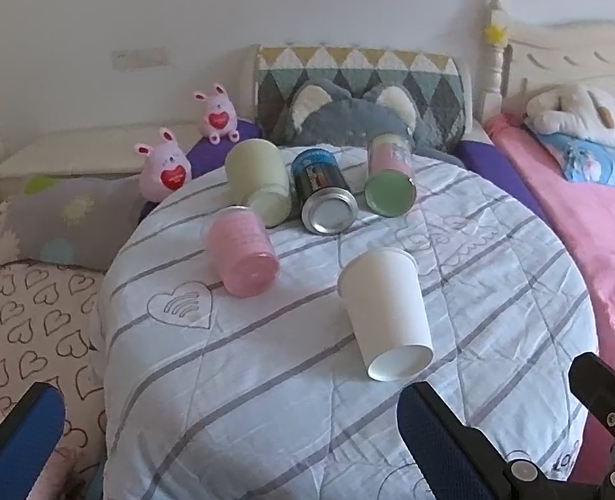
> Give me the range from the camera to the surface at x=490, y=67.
approximately 121.8 cm
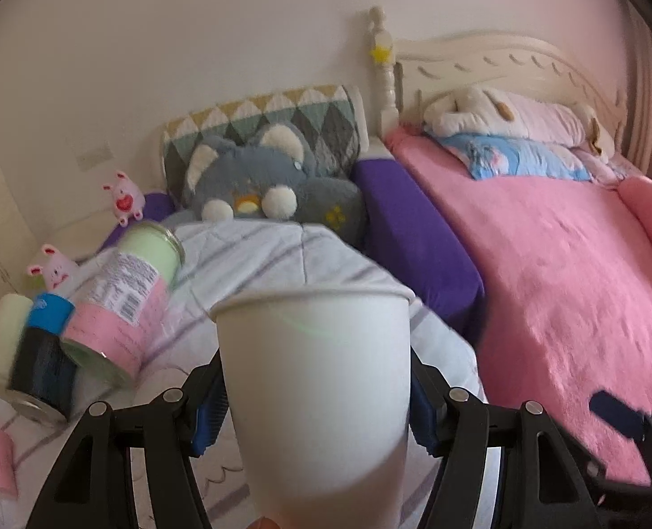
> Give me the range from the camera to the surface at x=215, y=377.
approximately 8.3 cm
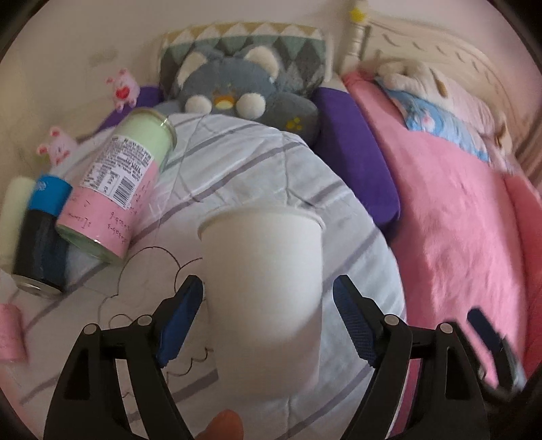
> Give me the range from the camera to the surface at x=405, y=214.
approximately 40.3 cm
